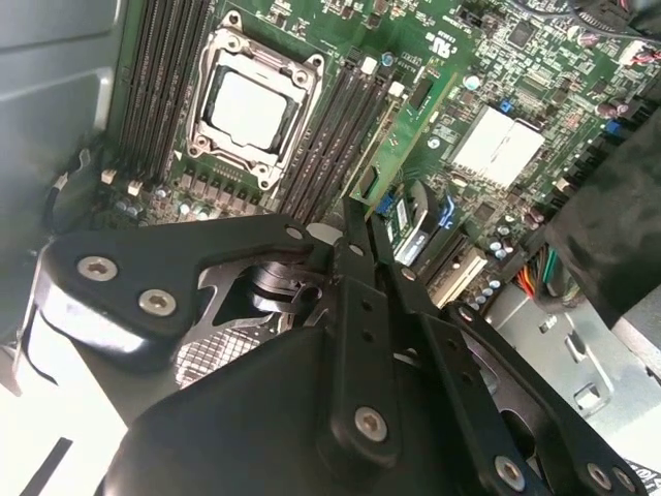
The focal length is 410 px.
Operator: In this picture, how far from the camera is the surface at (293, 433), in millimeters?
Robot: about 67 mm
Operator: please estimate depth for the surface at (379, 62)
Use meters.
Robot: about 0.253 m
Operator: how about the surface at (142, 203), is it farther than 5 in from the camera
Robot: yes
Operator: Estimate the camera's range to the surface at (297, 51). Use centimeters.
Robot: about 25.4 cm
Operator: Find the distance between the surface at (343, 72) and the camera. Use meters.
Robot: about 0.255 m
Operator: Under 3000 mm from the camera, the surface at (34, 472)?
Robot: yes
